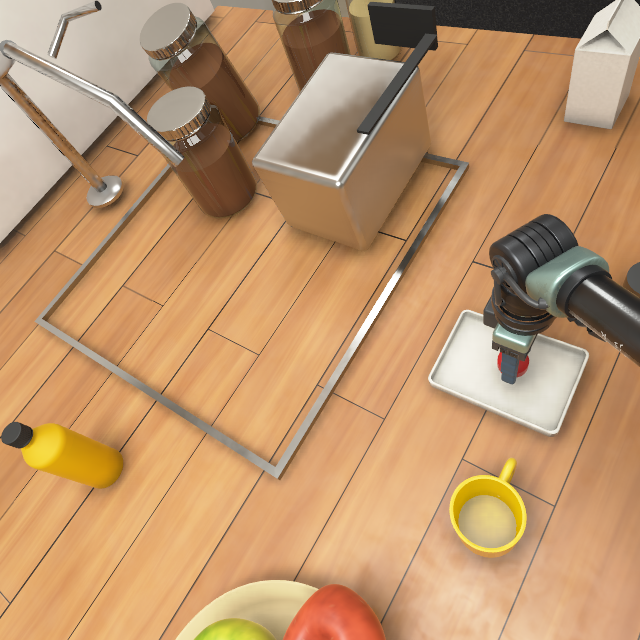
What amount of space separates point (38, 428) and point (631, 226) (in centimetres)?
90.8

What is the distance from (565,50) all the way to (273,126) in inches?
23.76

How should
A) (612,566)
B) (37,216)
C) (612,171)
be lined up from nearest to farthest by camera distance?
(612,566) → (612,171) → (37,216)

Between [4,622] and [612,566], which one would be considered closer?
[612,566]

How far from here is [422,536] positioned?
25.50 inches

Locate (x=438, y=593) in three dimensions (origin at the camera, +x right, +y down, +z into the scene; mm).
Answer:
(143, 329, 613)

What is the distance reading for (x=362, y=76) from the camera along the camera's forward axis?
0.822 metres

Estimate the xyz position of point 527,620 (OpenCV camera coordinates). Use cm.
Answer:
(23.5, 34.0, 57.6)

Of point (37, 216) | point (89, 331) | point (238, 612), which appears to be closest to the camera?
point (238, 612)

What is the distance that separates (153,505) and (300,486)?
233mm

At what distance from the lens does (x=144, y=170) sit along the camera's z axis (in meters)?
1.178

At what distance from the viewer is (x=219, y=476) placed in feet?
2.502

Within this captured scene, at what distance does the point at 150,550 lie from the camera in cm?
73.7

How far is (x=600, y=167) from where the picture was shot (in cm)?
84.1

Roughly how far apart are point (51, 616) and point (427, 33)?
107.0 centimetres

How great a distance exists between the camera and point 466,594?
605mm

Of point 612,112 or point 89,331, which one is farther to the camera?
point 89,331

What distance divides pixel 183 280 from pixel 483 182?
0.579m

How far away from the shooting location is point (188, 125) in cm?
84.8

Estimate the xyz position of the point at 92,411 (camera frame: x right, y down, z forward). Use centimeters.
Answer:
(-39.6, 15.9, 88.6)

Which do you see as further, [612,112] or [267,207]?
[267,207]

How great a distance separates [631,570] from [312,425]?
425 millimetres

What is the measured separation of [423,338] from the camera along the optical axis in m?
0.780
